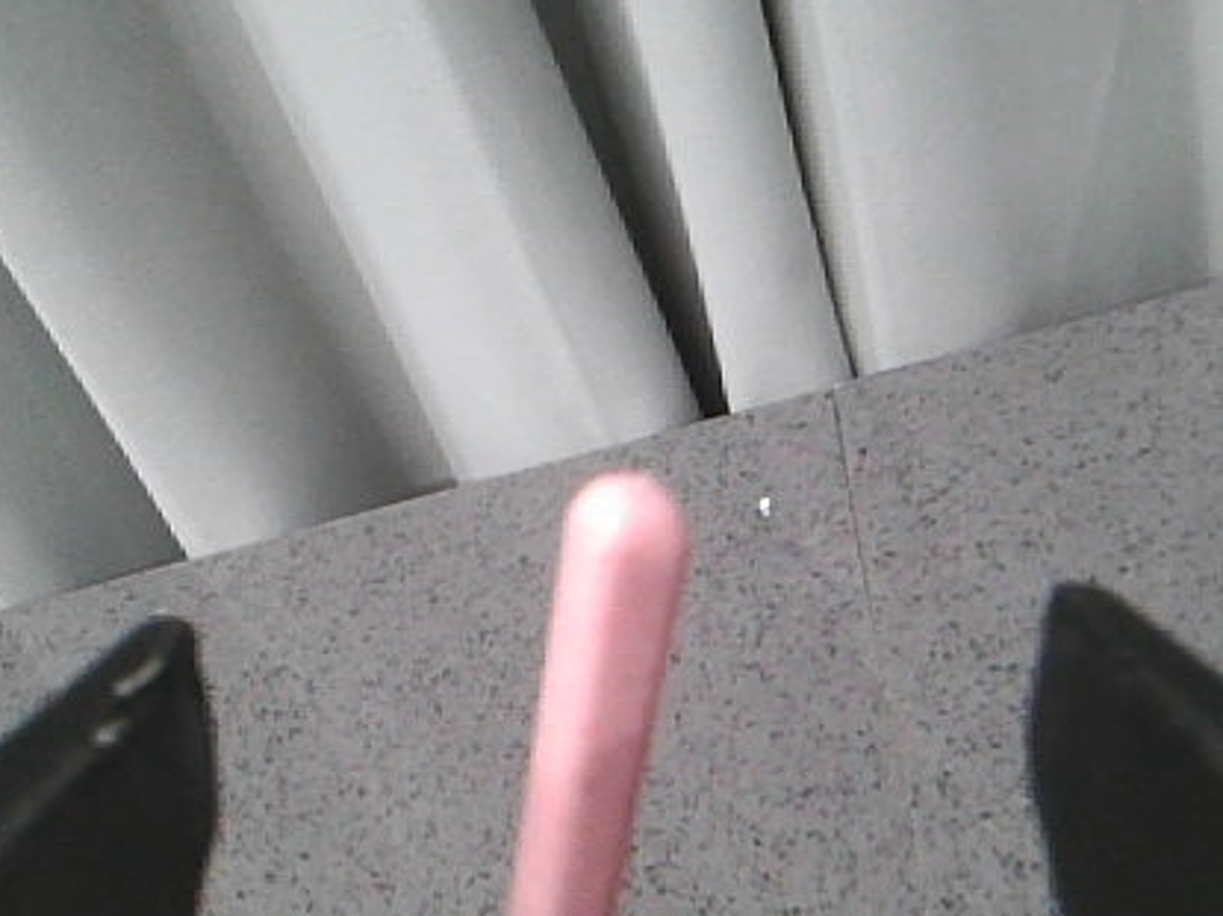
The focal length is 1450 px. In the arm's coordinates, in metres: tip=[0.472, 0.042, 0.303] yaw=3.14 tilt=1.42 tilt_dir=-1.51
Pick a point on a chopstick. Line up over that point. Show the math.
Chopstick: at (584, 773)
Where the gripper would land: below the image
Gap right in the image ~ -0.001 m
Gap up in the image ~ -0.014 m (measured in the arm's xy plane; from this camera angle, the point appears above the landing spot)
Image right, in the arm's axes = (cos(yaw), sin(yaw)) = (cos(3.14), sin(3.14)) = (-1.000, 0.002)
Image up, in the arm's axes = (-sin(yaw), cos(yaw)) = (-0.002, -1.000)
Move = gap right * image right + gap up * image up = -0.001 * (-1.000, 0.002) + (-0.014) * (-0.002, -1.000) = (0.001, 0.014) m
Goal = tip + move = (0.472, 0.042) + (0.001, 0.014) = (0.473, 0.056) m
Length of the move = sqrt(0.001**2 + 0.014**2) = 0.014 m
Lined up before moving (within 0.02 m)? 0.014 < 0.02, so yes
